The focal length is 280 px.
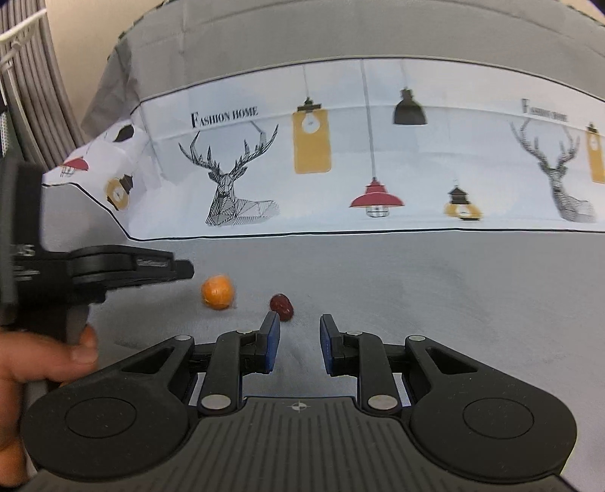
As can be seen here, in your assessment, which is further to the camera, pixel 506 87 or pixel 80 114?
pixel 80 114

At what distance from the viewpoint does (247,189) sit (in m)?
0.474

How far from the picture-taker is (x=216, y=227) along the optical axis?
0.443 m

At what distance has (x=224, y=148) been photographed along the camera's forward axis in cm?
48.4

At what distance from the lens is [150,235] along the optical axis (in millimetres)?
450

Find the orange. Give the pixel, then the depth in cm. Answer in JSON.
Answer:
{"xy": [216, 292], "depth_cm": 30.6}

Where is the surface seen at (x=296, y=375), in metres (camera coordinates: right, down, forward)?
(-0.004, 0.116, 0.251)

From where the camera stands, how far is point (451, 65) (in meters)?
0.353

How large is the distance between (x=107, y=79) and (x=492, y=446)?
818 millimetres

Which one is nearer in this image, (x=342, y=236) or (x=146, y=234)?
(x=342, y=236)

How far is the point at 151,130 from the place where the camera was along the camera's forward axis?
47.6 centimetres

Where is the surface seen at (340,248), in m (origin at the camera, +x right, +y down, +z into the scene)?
(0.053, -0.005, 0.369)

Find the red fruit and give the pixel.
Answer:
(282, 305)

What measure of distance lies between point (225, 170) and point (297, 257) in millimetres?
239

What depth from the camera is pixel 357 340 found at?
98mm

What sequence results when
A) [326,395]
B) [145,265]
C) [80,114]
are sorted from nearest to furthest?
[145,265] → [326,395] → [80,114]

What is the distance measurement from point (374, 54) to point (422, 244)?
12.75 inches

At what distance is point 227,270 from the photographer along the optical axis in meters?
0.370

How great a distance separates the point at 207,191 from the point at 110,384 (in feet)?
1.566

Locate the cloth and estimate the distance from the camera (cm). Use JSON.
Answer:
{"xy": [454, 288], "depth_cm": 28.7}
